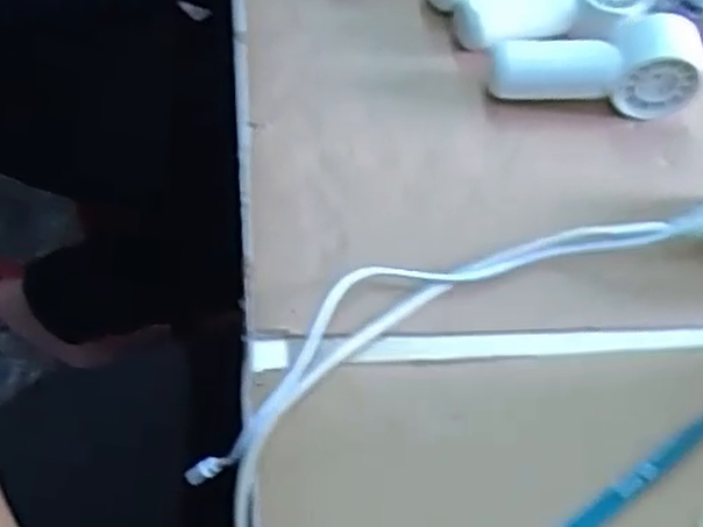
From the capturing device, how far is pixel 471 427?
0.359m

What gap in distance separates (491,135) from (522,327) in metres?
0.117

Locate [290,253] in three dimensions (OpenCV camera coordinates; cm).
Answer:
(-2.8, -0.5, 39.7)

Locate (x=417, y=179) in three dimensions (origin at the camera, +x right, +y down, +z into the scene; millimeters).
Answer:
(33, -42, 426)

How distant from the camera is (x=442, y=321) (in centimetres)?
38.4

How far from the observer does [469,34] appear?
476mm

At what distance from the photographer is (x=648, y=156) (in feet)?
1.459

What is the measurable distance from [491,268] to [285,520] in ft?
0.482

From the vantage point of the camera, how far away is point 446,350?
0.378 meters

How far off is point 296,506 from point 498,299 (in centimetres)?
13.1

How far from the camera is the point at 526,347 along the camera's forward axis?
0.383 meters

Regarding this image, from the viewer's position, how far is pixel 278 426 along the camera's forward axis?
356mm

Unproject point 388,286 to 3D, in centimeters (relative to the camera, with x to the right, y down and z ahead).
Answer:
(1.7, 1.1, 38.8)

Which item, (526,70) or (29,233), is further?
(29,233)

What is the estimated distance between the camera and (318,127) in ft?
1.429

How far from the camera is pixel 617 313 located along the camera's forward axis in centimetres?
39.8

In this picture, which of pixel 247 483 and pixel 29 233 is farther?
pixel 29 233

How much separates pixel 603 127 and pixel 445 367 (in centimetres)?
17.6

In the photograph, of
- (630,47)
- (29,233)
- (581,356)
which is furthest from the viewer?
(29,233)

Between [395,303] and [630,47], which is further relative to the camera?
[630,47]

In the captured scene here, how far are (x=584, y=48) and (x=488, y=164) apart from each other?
7.9 centimetres

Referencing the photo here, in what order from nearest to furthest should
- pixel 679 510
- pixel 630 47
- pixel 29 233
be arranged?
pixel 679 510
pixel 630 47
pixel 29 233

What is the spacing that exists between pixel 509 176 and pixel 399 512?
0.596 feet
